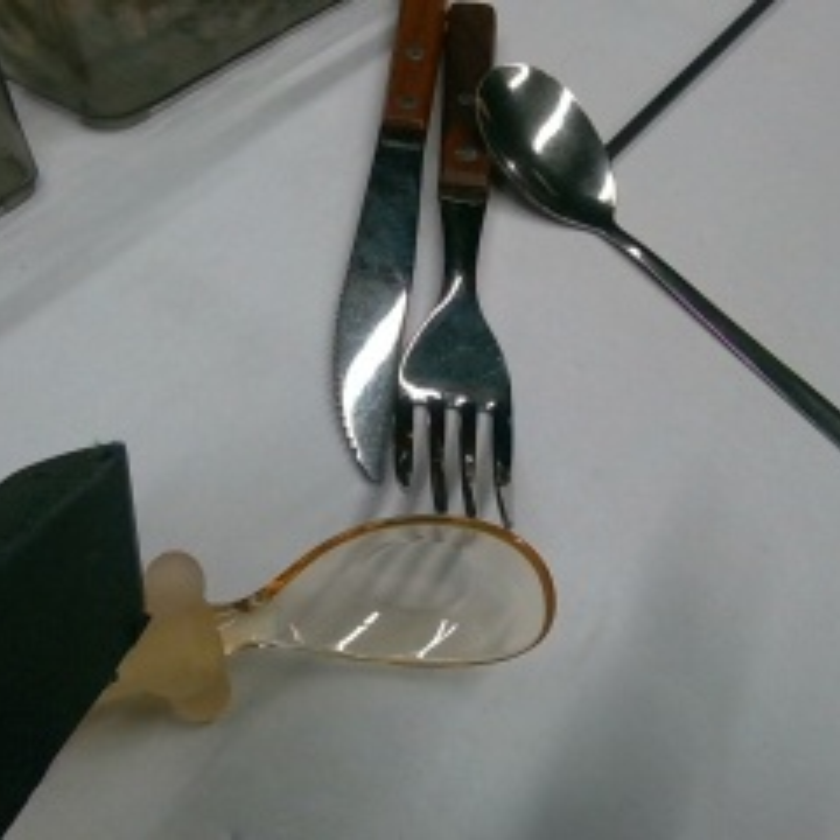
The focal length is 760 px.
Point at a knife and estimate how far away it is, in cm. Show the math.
Location: (383, 260)
Opposite edges: (359, 234), (414, 242)
Span in pixels = sqrt((414 - 359)**2 + (242 - 234)**2) = 56 px
Physical span ~ 1.3 cm
Depth = focal length * physical span / span in pixels = 760 * 1.3 / 56 = 17.6 cm
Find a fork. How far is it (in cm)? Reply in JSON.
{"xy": [453, 369], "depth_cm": 16.1}
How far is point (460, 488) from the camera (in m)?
0.146
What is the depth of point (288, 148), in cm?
20.8
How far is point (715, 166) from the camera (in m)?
0.223
